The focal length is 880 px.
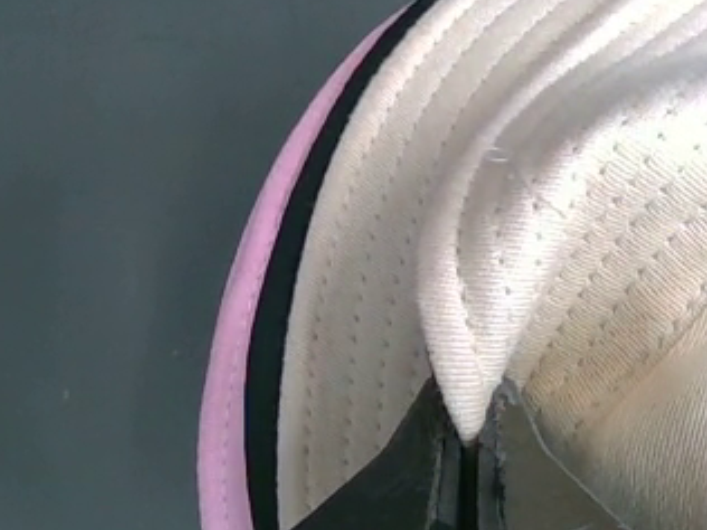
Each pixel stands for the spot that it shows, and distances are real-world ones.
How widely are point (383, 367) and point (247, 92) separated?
0.210 meters

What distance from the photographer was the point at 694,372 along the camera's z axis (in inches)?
5.07

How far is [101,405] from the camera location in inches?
11.16

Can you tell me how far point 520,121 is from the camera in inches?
5.59

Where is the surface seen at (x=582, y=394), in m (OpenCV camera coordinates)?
(0.037, 0.021, 0.138)

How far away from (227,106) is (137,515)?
0.483 feet

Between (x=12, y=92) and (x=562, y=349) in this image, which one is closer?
(x=562, y=349)

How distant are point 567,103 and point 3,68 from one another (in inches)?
8.99

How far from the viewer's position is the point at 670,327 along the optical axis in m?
0.134

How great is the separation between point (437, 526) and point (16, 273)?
9.19 inches

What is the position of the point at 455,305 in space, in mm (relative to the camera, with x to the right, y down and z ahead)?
(15, 6, 127)

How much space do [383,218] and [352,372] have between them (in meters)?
0.027

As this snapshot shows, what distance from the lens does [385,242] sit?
0.150m

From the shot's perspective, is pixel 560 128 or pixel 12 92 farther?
pixel 12 92

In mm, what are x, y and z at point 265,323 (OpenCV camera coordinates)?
(-15, 10, 157)

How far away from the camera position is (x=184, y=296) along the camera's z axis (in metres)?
0.303

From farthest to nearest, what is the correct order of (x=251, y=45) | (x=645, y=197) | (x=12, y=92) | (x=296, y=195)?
(x=251, y=45) → (x=12, y=92) → (x=296, y=195) → (x=645, y=197)

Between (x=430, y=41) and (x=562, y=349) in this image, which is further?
(x=430, y=41)

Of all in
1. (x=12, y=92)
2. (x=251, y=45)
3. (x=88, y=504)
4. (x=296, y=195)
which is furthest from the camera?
(x=251, y=45)

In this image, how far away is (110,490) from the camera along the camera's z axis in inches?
10.88

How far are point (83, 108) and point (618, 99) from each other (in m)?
0.224

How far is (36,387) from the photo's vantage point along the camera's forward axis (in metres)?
0.279

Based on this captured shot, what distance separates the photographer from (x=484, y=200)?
5.32 inches
